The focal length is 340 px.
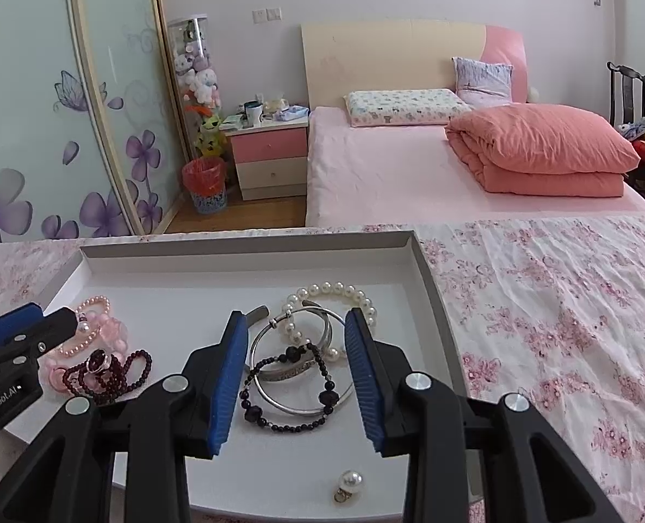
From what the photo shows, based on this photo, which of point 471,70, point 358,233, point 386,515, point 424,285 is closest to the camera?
point 386,515

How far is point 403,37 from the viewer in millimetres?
1630

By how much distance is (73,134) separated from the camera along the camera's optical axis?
1.012 metres

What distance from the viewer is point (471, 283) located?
25.8 centimetres

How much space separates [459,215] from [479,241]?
66.2 centimetres

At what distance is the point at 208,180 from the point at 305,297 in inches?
67.52

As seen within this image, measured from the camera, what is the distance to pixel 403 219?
912 millimetres

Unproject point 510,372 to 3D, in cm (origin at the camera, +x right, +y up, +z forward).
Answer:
(12.4, -7.5, 18.7)

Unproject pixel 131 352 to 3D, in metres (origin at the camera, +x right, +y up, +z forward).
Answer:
(-0.143, -0.072, 0.218)

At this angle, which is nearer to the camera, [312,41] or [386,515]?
[386,515]

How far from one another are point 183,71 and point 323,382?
6.588ft

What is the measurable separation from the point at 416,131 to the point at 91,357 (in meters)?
1.560

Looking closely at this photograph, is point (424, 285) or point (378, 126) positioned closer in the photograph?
point (424, 285)

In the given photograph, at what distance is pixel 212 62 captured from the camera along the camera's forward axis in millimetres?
1762

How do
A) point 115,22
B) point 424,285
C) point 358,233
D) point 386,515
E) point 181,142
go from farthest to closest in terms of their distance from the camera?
point 181,142, point 115,22, point 358,233, point 424,285, point 386,515

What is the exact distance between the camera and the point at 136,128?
1.462 metres

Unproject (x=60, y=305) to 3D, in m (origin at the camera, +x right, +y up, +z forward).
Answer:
(-0.246, -0.048, 0.246)

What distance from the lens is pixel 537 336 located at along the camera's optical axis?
205 mm

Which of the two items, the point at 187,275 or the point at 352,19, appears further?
the point at 352,19

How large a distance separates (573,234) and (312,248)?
28.8cm

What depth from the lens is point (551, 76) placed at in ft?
5.696

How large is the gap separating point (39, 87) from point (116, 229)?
30.26 inches

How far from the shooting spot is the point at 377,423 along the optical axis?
0.074 meters
